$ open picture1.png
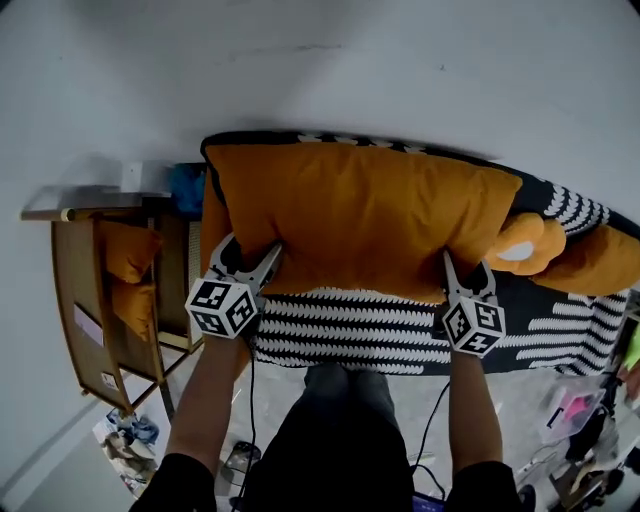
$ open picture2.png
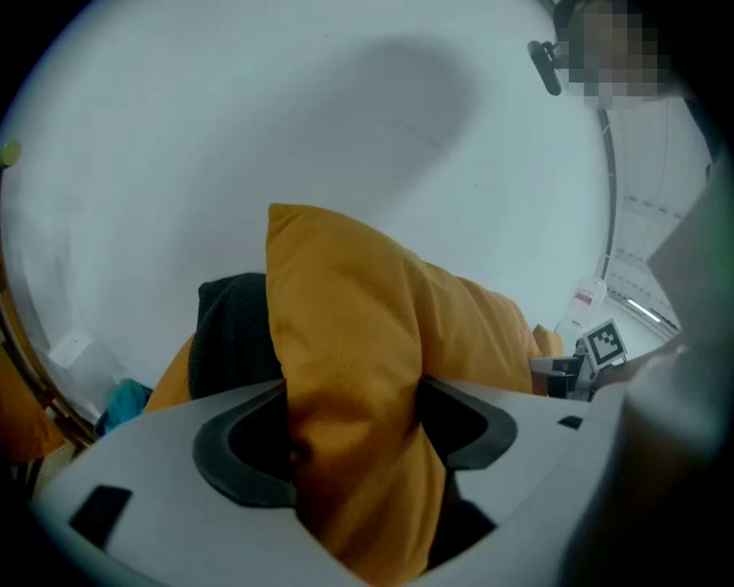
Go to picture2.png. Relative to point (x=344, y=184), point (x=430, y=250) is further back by 3.3 inches.
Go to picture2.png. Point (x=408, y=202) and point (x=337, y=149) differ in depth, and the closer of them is point (x=337, y=149).
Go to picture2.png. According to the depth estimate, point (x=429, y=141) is 8.0 inches from the camera.
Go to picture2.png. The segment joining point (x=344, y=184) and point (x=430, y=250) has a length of 7.0 inches.
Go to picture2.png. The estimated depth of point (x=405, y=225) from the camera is 9.9 inches.
